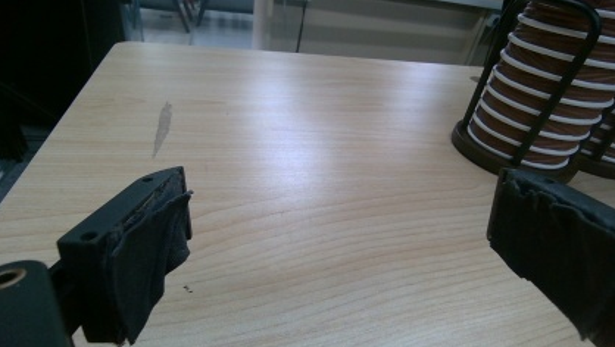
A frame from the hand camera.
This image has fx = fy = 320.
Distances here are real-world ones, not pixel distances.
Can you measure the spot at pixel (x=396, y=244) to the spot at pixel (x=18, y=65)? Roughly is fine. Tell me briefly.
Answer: Roughly 1436 mm in a straight line.
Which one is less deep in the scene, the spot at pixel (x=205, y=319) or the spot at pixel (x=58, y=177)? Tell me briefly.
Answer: The spot at pixel (x=205, y=319) is nearer the lens.
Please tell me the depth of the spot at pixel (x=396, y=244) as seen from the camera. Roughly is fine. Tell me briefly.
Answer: I'd say 188 mm.
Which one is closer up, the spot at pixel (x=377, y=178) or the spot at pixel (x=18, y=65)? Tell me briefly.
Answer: Pretty sure it's the spot at pixel (x=377, y=178).
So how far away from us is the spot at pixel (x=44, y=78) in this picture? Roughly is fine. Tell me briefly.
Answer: Estimated at 1121 mm.
